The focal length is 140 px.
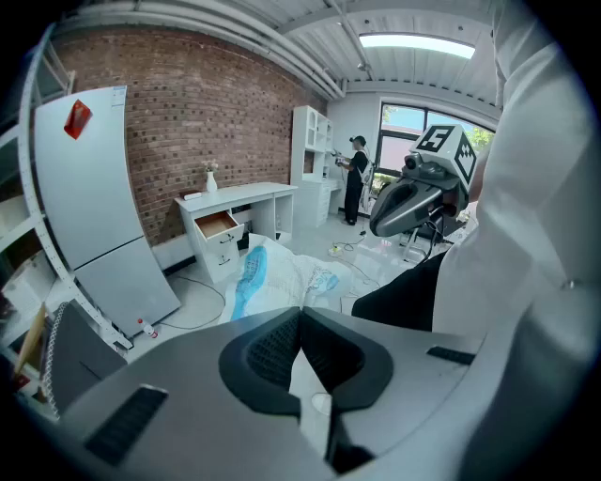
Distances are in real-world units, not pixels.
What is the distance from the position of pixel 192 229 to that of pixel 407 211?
54.88 inches

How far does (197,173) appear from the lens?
4.128 ft

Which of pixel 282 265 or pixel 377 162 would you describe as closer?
pixel 282 265

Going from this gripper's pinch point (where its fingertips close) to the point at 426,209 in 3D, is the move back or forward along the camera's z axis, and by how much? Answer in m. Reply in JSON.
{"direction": "forward", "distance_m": 0.036}

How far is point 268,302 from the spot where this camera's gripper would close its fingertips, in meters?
0.038

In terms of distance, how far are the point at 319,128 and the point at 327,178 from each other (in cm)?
112.1

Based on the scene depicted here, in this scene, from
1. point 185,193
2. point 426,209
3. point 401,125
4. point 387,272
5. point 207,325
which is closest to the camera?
point 426,209

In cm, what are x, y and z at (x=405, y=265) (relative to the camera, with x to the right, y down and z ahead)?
(145.7, 35.3, 171.4)

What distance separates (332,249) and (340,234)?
0.585 m

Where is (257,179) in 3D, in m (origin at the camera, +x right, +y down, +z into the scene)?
(-0.646, -0.904, 1.986)

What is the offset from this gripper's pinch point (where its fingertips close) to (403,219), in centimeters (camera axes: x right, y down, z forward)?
(12.3, -8.0, 4.9)

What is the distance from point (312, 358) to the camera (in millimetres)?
87

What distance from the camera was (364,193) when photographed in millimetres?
2319

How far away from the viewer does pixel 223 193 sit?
4.316 ft

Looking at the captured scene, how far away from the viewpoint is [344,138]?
9.153ft

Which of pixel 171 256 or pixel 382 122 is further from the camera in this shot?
pixel 382 122

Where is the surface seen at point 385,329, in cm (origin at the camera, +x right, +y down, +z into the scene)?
(4.4, 4.7, 6.1)

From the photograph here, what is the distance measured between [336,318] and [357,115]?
3.879 meters

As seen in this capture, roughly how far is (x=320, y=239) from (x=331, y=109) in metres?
3.123

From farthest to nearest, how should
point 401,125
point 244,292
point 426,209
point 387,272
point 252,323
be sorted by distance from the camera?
point 401,125 → point 387,272 → point 426,209 → point 244,292 → point 252,323

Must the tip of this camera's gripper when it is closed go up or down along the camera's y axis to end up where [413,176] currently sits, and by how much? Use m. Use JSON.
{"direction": "up", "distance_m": 0.155}

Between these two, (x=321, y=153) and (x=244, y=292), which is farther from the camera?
(x=321, y=153)

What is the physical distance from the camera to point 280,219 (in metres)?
2.046

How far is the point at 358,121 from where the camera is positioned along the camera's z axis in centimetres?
249.5

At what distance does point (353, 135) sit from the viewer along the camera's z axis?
105.19 inches

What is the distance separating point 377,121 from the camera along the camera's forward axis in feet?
7.601
